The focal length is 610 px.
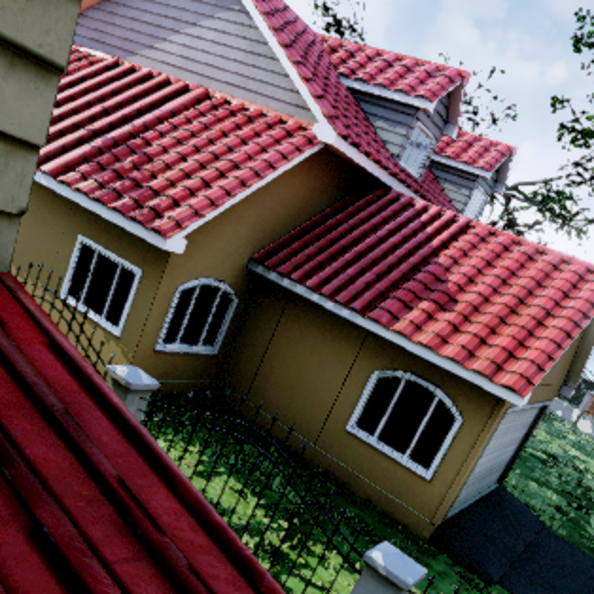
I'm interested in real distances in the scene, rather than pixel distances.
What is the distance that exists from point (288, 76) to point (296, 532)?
9743 mm

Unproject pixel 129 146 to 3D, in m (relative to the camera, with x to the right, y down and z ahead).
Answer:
(-3.51, -3.01, 13.19)

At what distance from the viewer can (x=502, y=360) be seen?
10.9 metres

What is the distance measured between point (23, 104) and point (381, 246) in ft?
38.9

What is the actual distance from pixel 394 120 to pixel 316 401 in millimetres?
8114

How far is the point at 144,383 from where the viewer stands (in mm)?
6348

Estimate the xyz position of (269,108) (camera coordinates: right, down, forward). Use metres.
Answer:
(-0.65, -4.01, 14.34)

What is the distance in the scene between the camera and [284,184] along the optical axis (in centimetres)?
1339

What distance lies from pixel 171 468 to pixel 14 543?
1.96 feet

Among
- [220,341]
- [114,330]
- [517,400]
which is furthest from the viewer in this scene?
[220,341]

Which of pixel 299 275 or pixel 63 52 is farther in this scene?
pixel 299 275

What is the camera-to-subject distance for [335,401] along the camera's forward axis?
12520 millimetres

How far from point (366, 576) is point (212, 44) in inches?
537

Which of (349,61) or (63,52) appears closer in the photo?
(63,52)

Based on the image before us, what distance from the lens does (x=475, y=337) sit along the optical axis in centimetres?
1131

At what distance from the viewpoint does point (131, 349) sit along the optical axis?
459 inches

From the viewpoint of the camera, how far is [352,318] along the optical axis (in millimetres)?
12034

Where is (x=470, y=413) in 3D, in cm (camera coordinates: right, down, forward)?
(318, 219, 1114)

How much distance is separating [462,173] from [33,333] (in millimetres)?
21448

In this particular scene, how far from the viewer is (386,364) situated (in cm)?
1208

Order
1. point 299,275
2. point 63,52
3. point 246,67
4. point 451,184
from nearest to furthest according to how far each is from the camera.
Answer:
point 63,52
point 299,275
point 246,67
point 451,184

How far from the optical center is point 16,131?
6.96 ft

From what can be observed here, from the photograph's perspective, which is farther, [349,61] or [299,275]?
[349,61]
